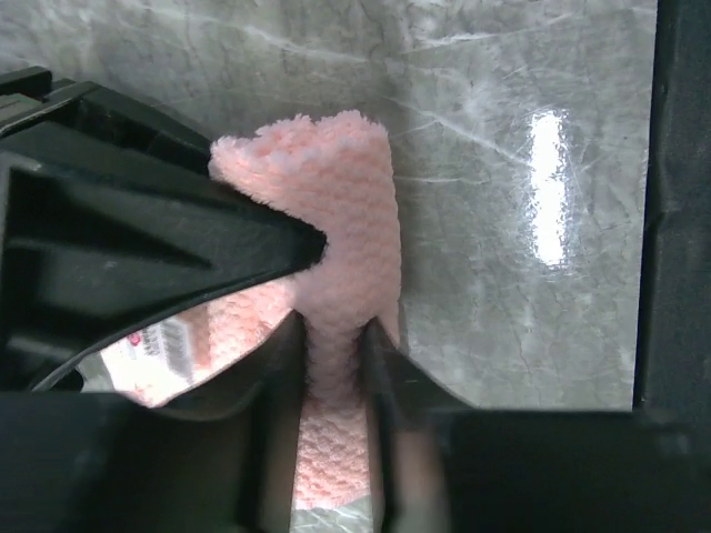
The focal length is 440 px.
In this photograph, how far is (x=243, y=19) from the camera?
13.7 centimetres

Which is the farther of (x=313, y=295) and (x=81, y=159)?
(x=313, y=295)

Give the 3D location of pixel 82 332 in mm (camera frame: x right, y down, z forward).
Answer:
(-80, 19, 127)

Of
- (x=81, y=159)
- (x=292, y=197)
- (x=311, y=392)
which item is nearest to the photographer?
(x=81, y=159)

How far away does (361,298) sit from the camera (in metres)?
0.135

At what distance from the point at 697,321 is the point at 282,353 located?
0.455 feet

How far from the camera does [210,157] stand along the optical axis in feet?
0.440

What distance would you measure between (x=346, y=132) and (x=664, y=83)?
0.302 ft

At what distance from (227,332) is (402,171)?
0.272 ft

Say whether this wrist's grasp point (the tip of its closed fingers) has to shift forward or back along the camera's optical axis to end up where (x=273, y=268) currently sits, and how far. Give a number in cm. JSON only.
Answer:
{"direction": "back", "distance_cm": 2.4}

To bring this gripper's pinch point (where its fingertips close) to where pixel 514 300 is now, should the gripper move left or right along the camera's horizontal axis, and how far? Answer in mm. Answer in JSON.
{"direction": "right", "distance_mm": 64}

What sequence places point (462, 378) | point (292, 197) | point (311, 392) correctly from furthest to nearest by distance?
point (462, 378), point (311, 392), point (292, 197)

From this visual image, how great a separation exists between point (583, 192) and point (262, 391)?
0.116 metres

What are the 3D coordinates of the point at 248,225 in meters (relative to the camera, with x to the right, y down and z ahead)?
(-0.029, -0.012, 0.118)

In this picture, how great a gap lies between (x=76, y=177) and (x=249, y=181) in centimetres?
4.1

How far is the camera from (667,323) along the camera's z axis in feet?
0.486

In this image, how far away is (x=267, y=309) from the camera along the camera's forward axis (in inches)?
5.63

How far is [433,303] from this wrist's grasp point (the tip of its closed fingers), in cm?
3.8

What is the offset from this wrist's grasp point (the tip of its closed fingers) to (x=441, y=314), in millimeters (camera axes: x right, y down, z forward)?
(39, -1, 14)

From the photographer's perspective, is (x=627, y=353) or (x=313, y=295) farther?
(x=627, y=353)

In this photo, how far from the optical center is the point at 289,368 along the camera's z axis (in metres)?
0.113

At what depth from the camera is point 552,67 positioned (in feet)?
0.416

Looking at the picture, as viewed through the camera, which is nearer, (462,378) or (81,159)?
(81,159)

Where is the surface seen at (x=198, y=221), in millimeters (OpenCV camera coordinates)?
(-41, -13, 115)

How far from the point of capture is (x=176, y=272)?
0.121 metres

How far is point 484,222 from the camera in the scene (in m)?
0.148

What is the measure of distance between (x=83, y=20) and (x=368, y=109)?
10.2cm
